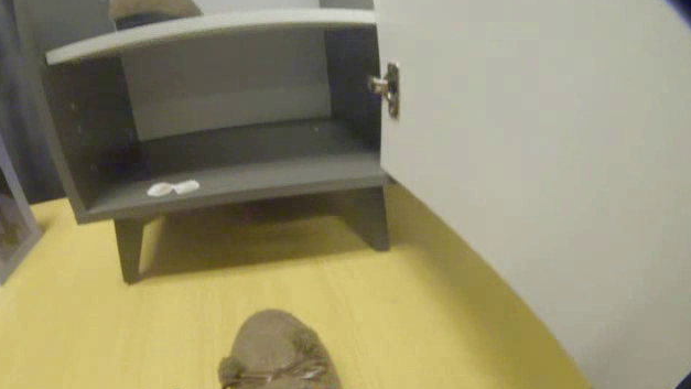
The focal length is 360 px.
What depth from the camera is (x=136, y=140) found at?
0.546 m

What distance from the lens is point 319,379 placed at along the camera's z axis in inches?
7.61

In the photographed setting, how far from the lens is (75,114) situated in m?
0.300

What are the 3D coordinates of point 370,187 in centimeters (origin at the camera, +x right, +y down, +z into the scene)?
(3.1, -1.0, 44.0)

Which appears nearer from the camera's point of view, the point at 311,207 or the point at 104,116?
the point at 104,116

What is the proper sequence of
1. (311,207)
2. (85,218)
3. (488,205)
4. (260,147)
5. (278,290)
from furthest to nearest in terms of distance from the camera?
1. (311,207)
2. (260,147)
3. (278,290)
4. (85,218)
5. (488,205)

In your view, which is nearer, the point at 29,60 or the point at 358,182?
the point at 29,60

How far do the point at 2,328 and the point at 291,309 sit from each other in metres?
0.374

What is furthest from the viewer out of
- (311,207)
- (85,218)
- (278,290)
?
(311,207)

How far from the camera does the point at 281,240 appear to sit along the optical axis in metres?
0.490

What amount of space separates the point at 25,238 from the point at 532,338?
75.3 cm

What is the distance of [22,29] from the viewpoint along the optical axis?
0.633 ft

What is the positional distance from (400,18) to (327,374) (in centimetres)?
33.5

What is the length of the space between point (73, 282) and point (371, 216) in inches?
16.27

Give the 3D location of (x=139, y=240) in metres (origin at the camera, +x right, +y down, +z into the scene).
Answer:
(-0.251, 0.060, 0.389)

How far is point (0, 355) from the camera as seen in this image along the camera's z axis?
22.3cm

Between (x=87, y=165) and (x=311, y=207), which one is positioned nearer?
(x=87, y=165)

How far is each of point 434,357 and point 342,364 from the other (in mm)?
90

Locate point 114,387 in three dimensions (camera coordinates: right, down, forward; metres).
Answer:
(-0.201, 0.196, 0.230)

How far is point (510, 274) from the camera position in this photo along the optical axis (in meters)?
0.224

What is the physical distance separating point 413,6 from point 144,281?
457mm

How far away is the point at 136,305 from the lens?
339mm

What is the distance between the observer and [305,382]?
18.7cm
